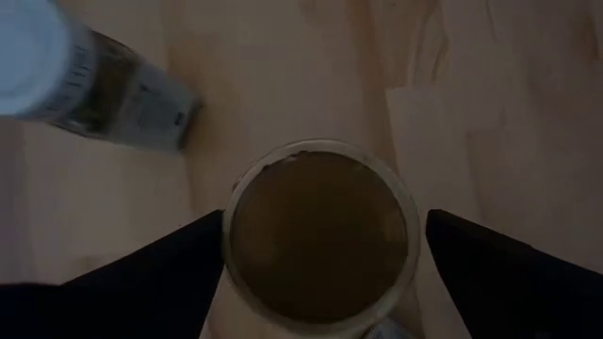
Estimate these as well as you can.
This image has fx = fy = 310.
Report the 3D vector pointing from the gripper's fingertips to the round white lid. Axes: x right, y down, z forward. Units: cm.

(-9.7, -6.7, -1.2)

